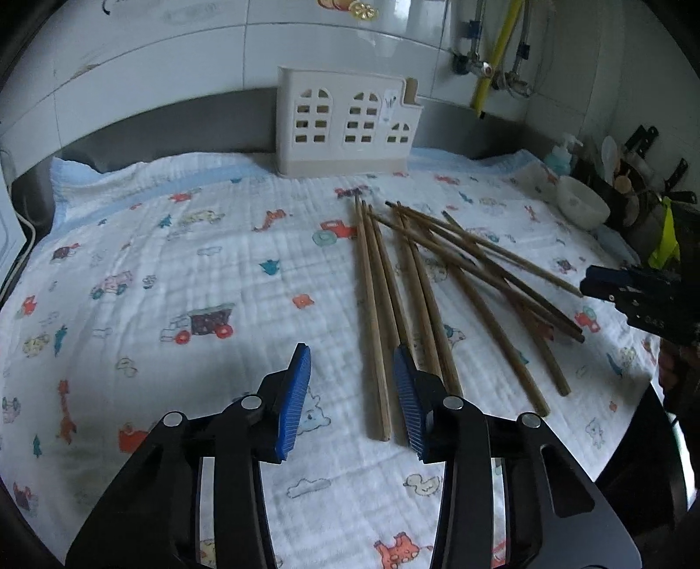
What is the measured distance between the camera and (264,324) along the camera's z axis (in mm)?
166

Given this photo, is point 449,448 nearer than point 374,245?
Yes

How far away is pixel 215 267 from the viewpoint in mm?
194

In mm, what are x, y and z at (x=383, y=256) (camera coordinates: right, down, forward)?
(26, -22, 221)

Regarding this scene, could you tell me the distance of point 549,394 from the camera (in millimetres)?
145

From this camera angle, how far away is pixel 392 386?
0.482ft

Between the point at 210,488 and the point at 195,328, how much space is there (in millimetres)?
102

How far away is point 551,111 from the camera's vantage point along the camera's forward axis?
0.416 metres

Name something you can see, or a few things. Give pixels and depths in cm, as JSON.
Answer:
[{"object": "white house-shaped utensil holder", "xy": [348, 123], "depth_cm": 28.3}, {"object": "patterned cloth", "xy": [175, 263], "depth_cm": 19.2}]

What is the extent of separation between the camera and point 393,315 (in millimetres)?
180

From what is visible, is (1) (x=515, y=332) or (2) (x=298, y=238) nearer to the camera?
(1) (x=515, y=332)

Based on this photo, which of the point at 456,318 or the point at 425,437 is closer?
the point at 425,437

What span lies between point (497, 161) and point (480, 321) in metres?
0.455

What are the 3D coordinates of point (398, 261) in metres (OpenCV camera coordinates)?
(0.038, -0.019, 0.224)

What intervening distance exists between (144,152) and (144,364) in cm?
32.3

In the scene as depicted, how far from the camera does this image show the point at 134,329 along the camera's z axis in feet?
0.472

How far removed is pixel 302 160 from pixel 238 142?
0.120 meters

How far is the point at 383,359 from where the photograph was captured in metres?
0.159
